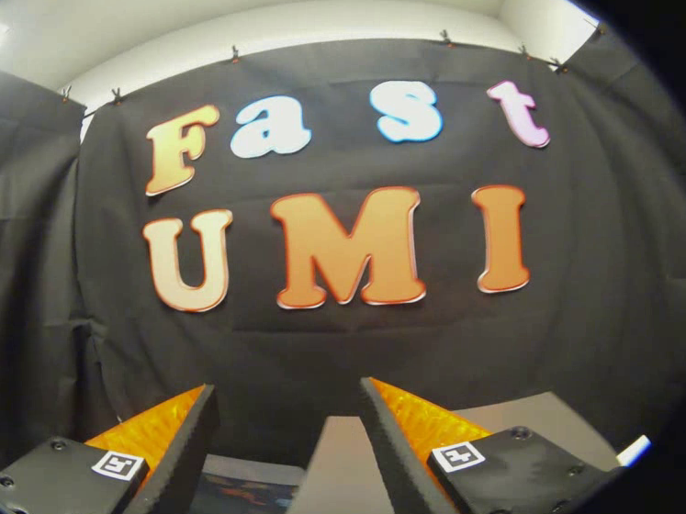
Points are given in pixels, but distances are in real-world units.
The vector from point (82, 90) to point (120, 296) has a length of one thousand four hundred fifty-nine millimetres.
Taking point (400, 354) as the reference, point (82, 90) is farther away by two hundred seven millimetres.
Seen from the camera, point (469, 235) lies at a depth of seven hundred forty-six millimetres.
